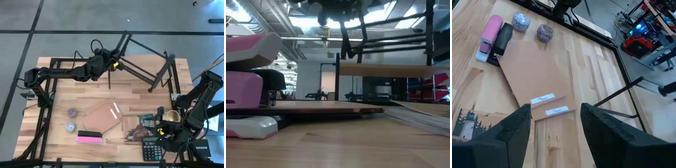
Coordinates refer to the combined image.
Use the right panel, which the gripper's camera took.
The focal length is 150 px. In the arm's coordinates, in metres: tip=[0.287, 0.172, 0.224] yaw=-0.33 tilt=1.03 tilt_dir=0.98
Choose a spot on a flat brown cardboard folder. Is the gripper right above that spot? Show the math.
Flat brown cardboard folder: pixel (535, 77)
Spot straight below the gripper: (499, 160)
Gap right in the picture ~ 0.070 m
Gap up in the picture ~ 0.232 m
Picture right, in the arm's axes = (cos(yaw), sin(yaw)) = (cos(-0.33), sin(-0.33)) = (0.946, -0.324)
Picture up, in the arm's axes = (-sin(yaw), cos(yaw)) = (0.324, 0.946)
Move = gap right * picture right + gap up * picture up = 0.070 * (0.946, -0.324) + 0.232 * (0.324, 0.946) = (0.141, 0.197) m
Goal = tip + move = (0.287, 0.172) + (0.141, 0.197) = (0.428, 0.369) m
Length of the move = sqrt(0.141**2 + 0.197**2) = 0.242 m
Lined up (within 0.02 m)? 0.242 >= 0.02, so no
